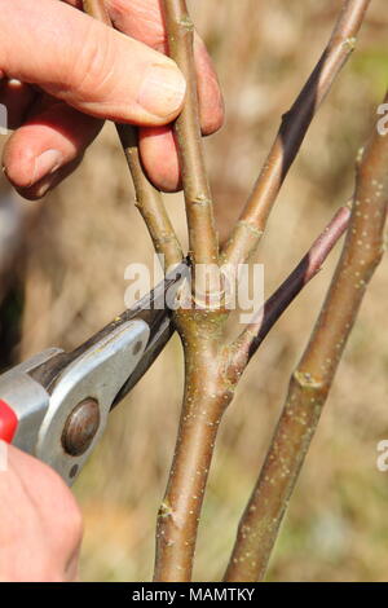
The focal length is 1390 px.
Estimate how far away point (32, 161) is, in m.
0.439
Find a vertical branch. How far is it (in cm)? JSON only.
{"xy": [150, 202], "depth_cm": 37.7}
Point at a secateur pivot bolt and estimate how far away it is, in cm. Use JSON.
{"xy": [80, 427], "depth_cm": 36.7}
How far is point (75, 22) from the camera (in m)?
0.402
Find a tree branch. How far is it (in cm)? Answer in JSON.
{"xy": [289, 290], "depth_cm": 36.8}
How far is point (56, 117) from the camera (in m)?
0.453
